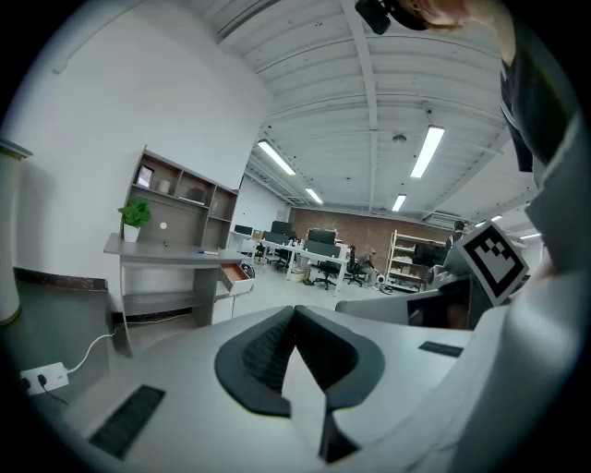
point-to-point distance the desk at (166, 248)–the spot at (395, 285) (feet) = 18
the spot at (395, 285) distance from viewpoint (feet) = 13
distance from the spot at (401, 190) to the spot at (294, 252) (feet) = 11
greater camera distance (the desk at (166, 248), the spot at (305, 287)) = spot at (305, 287)
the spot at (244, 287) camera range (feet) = 3
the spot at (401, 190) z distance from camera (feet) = 10
